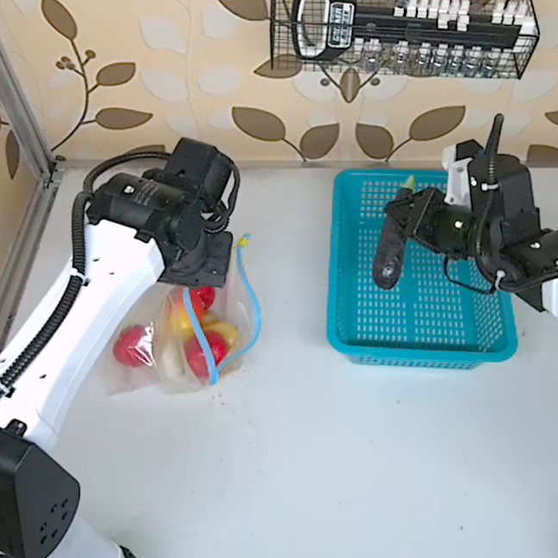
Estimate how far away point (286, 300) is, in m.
1.035
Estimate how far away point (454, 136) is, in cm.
121.1
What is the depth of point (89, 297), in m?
0.487
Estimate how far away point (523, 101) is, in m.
1.152
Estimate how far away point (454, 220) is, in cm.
76.0
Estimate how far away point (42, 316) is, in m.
0.478
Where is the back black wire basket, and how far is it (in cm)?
(393, 0), 81.2 cm
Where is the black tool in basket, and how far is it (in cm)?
(324, 9), 83.5 cm
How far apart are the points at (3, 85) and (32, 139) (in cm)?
11.9
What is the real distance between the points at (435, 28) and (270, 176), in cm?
47.5
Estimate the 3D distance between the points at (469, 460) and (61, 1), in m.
0.925
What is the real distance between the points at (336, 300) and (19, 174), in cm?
67.1
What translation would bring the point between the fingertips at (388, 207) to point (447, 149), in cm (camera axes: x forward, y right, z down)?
-5.2, 7.0, -7.3
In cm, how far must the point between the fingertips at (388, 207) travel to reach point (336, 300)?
15.4
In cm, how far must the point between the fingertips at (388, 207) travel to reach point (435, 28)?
24.3
